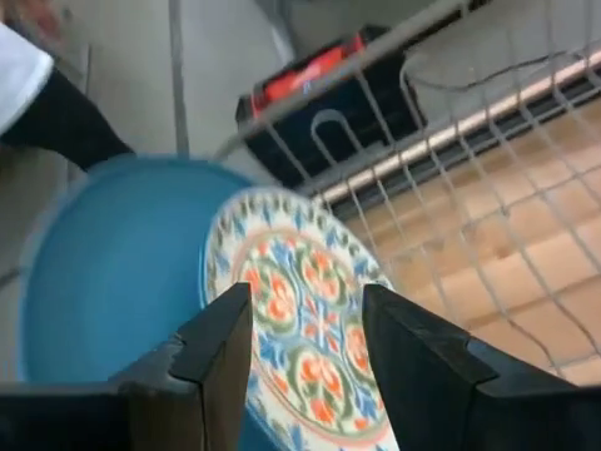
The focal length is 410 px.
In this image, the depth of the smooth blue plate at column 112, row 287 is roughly 20.5 centimetres.
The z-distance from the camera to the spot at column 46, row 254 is 18.1 centimetres.
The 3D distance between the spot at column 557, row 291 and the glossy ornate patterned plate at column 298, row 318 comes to 19.7 centimetres.
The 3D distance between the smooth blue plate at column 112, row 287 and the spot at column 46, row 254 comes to 3.6 centimetres.
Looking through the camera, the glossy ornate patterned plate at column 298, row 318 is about 26.2 centimetres away.
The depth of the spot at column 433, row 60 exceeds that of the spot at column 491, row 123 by 112.4 centimetres.
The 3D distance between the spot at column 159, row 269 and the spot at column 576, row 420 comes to 22.1 centimetres.
